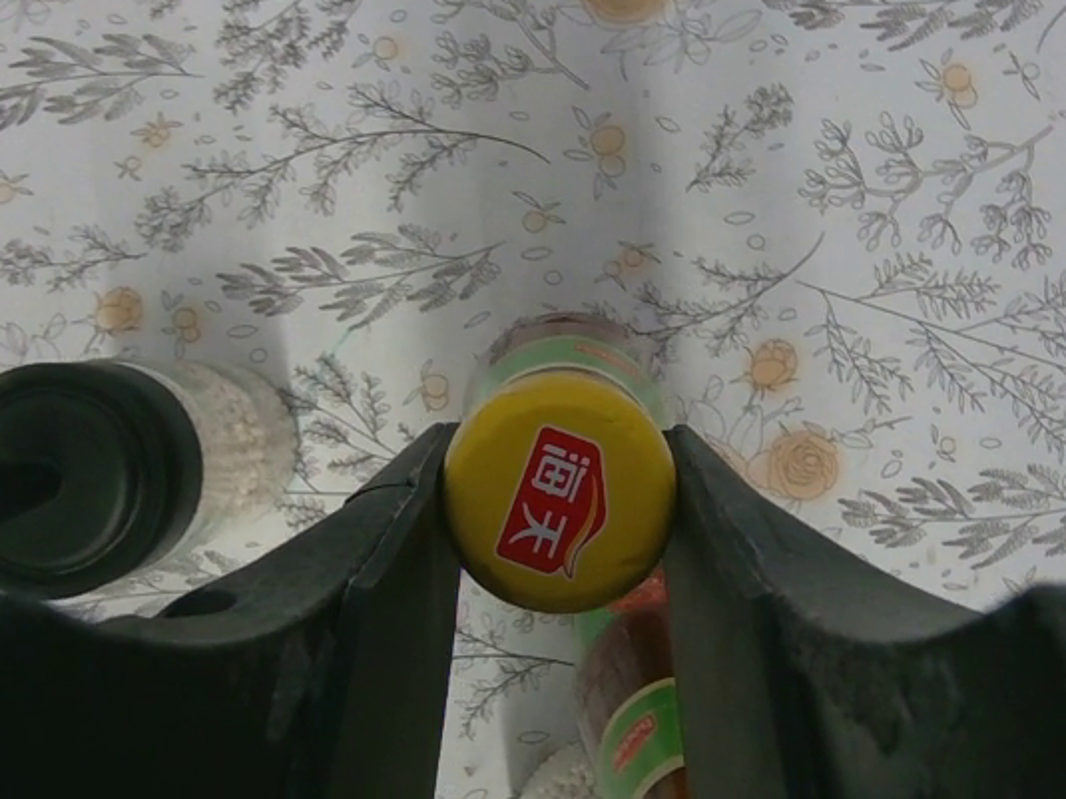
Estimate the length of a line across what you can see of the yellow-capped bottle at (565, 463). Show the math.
Real size ~ 3.1 cm
Edges: (447, 463), (672, 463)
Apparent size = 672 - 447 = 225 px
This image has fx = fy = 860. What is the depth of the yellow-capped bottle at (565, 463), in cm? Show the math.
Depth = focal length * real size / apparent size = 860 * 3.1 / 225 = 11.8 cm
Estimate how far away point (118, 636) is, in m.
0.041
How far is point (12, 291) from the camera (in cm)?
33.2
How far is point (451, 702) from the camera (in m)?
0.325
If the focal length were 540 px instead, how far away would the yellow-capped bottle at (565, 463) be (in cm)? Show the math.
Depth = focal length * real size / apparent size = 540 * 3.1 / 225 = 7.4 cm
